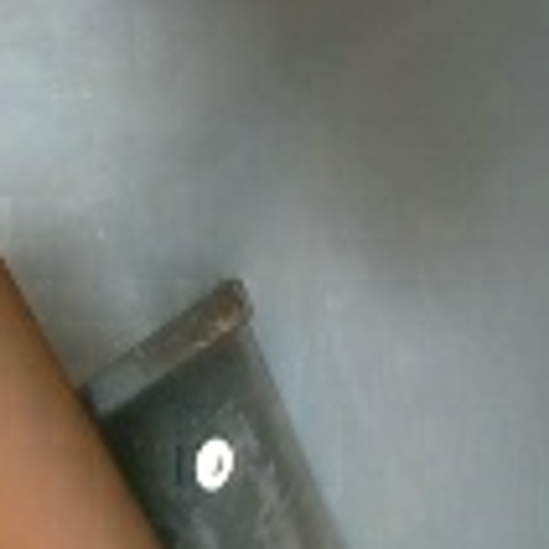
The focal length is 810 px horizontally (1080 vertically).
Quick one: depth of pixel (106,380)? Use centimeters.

18.1 centimeters.

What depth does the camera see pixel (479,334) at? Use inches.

9.8 inches.

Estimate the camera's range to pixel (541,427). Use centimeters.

25.2 centimeters.

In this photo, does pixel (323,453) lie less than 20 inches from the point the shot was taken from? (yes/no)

Yes.

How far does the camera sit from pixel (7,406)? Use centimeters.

15.0 centimeters.

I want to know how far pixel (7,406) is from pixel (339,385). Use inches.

4.6 inches.

